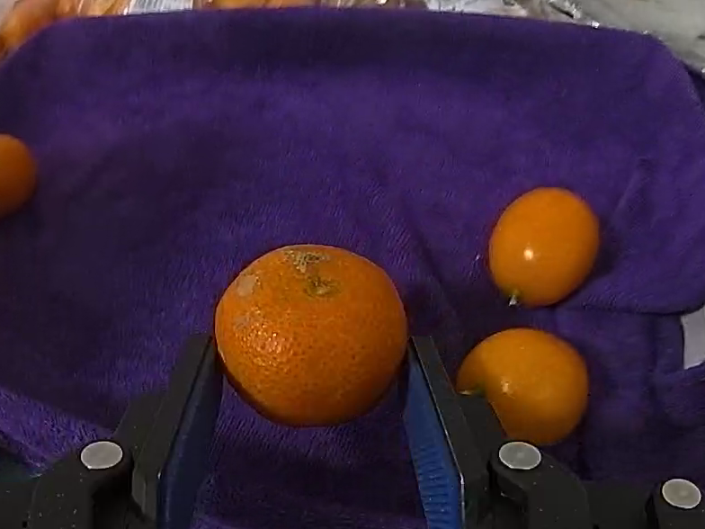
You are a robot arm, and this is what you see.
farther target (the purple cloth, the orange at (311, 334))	purple cloth
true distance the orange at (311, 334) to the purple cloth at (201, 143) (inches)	6.0
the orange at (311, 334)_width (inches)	1.5
